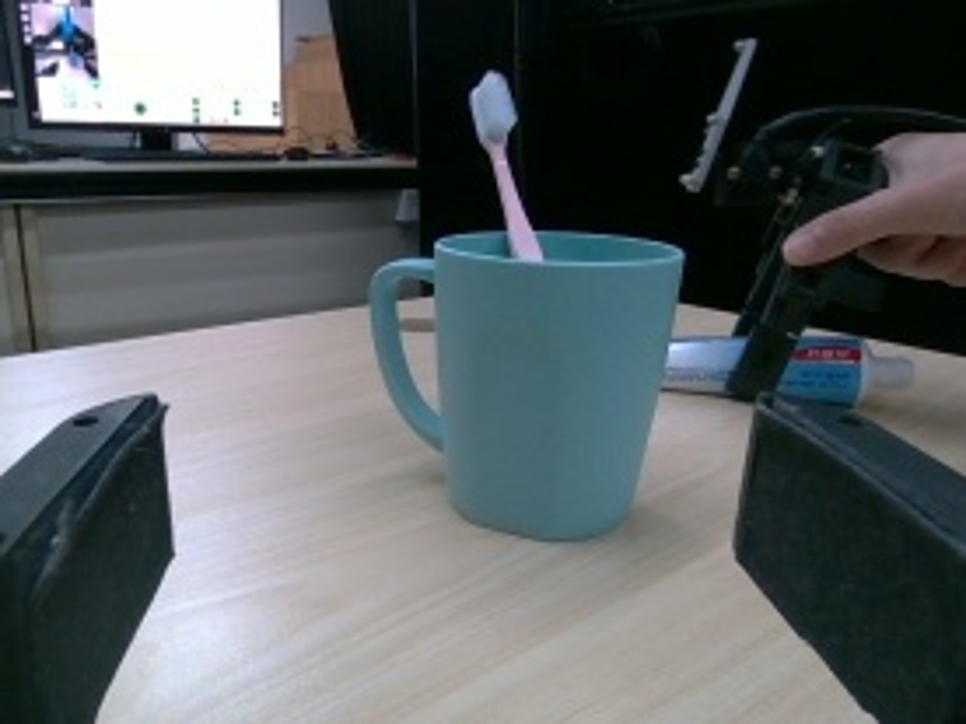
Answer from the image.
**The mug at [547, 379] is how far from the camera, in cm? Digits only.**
24.9

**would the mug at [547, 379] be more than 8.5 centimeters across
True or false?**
true

